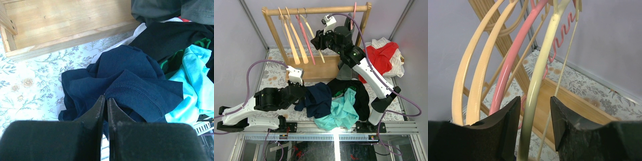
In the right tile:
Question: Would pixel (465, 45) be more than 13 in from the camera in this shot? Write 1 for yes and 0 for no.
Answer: 1

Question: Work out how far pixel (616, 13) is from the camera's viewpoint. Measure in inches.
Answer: Approx. 16.2 in

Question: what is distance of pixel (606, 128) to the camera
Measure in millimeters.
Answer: Approx. 36 mm

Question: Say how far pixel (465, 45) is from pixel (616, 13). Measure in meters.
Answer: Approx. 0.607 m

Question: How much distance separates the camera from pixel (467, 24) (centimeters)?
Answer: Approx. 55.4 cm

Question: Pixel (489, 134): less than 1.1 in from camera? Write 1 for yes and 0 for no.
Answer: 0

